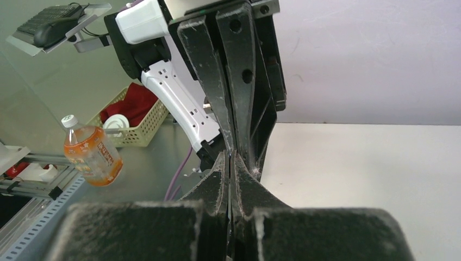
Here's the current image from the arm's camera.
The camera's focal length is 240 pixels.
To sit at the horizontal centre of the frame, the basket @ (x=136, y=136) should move right.
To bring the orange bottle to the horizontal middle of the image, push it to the right.
